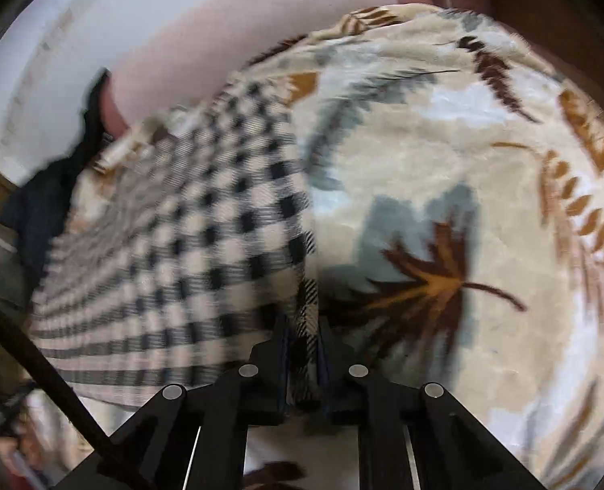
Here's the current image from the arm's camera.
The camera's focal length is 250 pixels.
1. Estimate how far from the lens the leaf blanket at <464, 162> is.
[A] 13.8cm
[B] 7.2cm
[A]
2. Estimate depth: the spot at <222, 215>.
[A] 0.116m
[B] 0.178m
[B]
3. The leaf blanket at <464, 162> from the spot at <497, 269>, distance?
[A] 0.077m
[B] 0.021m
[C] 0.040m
[A]
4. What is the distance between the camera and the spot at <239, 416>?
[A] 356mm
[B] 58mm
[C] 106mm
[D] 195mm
[B]
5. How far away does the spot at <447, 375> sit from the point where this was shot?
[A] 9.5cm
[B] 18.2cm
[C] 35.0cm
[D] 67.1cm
[A]
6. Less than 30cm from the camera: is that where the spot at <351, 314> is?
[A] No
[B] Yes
[B]
